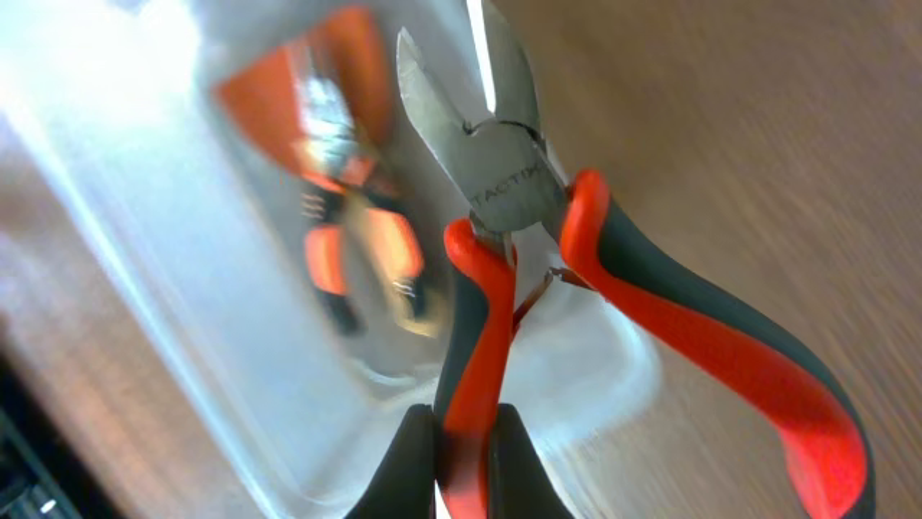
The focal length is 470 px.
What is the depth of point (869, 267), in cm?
23.7
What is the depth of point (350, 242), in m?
0.268
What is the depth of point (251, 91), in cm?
27.0
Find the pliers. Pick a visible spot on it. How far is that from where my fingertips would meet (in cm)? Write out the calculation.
Where the fingertips would meet: pixel (455, 429), depth ≈ 9.5 cm
Pliers: pixel (309, 103), depth ≈ 25.9 cm
Ahead = object depth − fingertip depth = 25.9 − 9.5 = 16.4 cm
Right of the fingertips ≈ -8.2 cm
Down from the fingertips ≈ -12.1 cm
Straight-line distance = √(ahead² + right² + down²) = √(16.4² + (-8.2)² + (-12.1)²) = 22.0 cm
